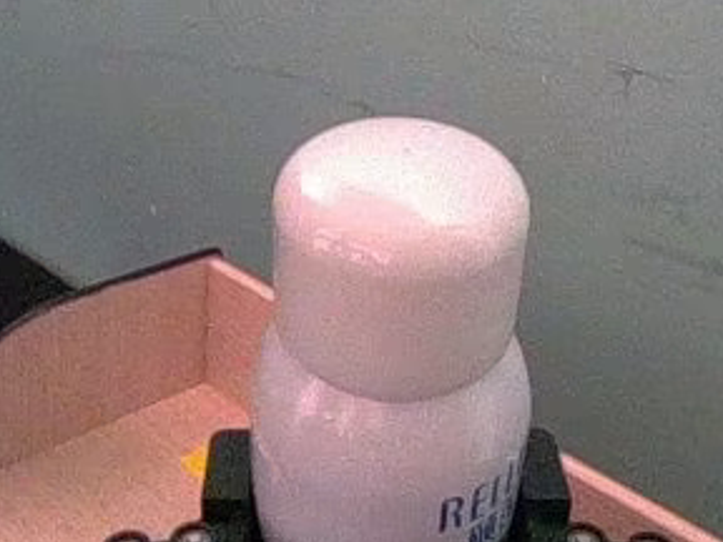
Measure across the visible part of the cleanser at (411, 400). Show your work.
Actual span ≈ 3.8 cm
Edges: (254, 399), (530, 402)
Apparent span = sqrt((530 - 254)^2 + (402 - 399)^2) = 276 px
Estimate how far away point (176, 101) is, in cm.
52.5
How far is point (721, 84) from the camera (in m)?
0.32
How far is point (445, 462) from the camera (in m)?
0.13
